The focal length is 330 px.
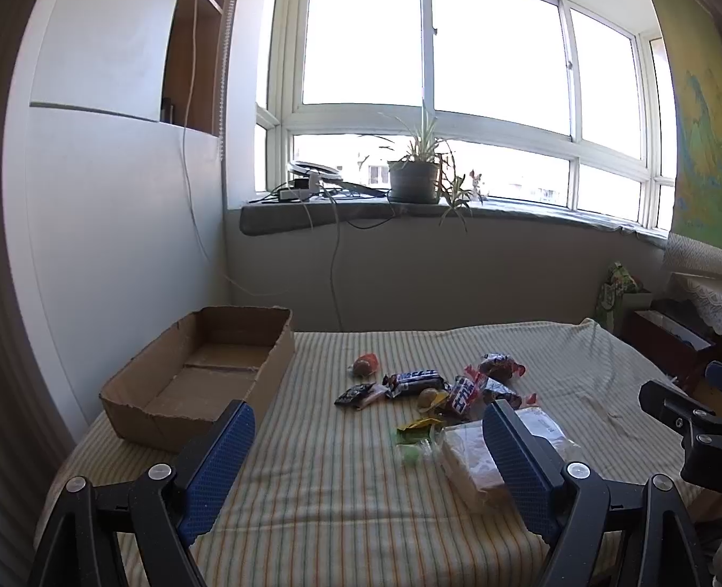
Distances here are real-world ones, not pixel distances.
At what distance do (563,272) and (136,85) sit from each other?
3.784ft

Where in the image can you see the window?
[429, 66]

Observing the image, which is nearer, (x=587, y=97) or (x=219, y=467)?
(x=219, y=467)

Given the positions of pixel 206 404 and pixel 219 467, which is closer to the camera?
pixel 219 467

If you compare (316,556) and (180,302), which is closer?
(316,556)

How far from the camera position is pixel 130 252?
421mm

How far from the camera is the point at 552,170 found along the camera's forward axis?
1.53m

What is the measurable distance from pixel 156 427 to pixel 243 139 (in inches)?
35.50

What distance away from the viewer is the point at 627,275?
803 millimetres

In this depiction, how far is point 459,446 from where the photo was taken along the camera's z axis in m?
0.25

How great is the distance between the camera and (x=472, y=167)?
60.01 inches

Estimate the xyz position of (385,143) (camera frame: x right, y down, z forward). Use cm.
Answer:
(11.5, -73.3, 149.2)

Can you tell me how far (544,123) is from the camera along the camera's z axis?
4.743 ft

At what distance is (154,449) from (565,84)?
2253 millimetres

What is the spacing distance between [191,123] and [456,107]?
4.177 ft

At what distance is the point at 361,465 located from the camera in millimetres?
273

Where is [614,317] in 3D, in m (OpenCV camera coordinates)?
(0.817, 0.064, 0.833)

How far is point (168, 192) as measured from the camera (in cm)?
52.8
